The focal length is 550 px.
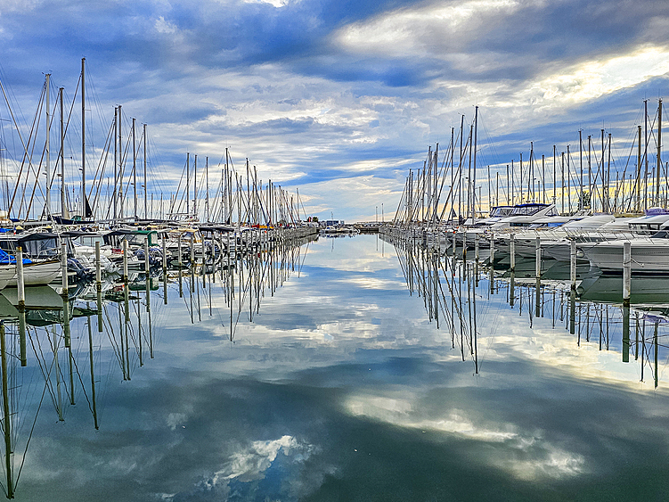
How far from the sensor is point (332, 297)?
21.6 meters

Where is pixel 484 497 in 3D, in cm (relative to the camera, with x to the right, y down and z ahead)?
(158, 260, 576)

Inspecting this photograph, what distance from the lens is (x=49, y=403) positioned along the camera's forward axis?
9239 mm

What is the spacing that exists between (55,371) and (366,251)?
45.8 metres

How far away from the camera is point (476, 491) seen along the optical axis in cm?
587

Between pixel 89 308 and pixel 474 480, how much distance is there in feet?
55.6

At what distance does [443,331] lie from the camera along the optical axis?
1471 cm

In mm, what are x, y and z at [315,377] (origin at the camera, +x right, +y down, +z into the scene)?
(-348, 2369, 10256)

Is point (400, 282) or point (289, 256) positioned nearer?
point (400, 282)

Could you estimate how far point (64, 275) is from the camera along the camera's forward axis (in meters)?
21.2

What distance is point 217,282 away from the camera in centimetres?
2781

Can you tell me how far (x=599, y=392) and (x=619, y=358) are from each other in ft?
9.37

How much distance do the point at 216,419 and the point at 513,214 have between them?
49.0 metres

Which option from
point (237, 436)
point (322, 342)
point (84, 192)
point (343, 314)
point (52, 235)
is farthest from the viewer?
point (84, 192)

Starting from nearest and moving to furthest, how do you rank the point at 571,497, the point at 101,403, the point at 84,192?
the point at 571,497 < the point at 101,403 < the point at 84,192

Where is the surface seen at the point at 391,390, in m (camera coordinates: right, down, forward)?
(0.98, 2.40, 9.39)

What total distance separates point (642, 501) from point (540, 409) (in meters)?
2.76

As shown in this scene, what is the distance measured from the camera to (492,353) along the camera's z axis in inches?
483

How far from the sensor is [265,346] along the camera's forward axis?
516 inches

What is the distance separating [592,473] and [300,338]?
8.59 meters

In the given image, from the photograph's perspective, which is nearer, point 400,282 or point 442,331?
point 442,331

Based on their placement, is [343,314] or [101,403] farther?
[343,314]

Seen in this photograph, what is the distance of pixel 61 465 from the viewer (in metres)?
6.75
